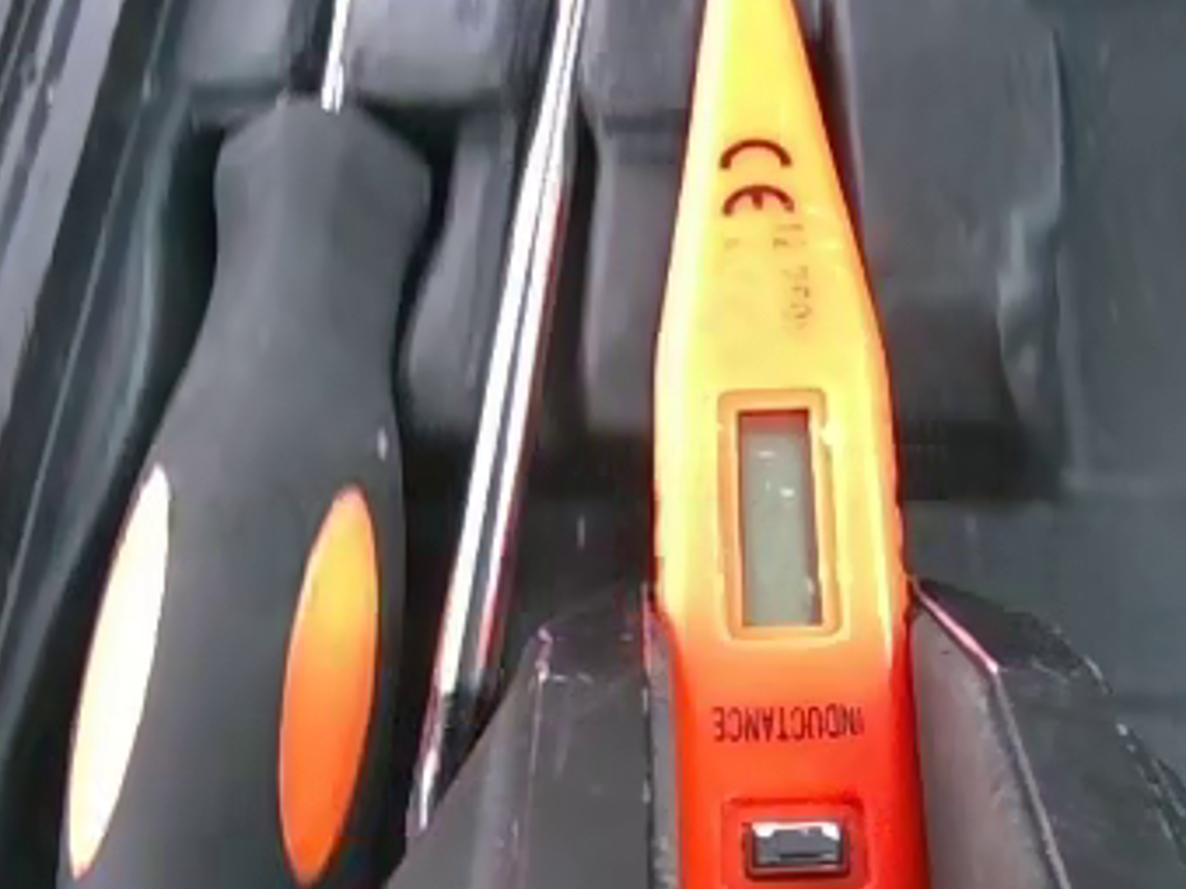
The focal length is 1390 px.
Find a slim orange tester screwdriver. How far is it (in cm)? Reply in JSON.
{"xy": [778, 558], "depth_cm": 9.0}
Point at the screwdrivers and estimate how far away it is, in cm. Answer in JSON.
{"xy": [232, 729], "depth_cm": 10.7}
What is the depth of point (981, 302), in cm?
11.5
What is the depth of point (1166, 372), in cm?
12.6
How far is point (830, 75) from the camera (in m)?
0.128
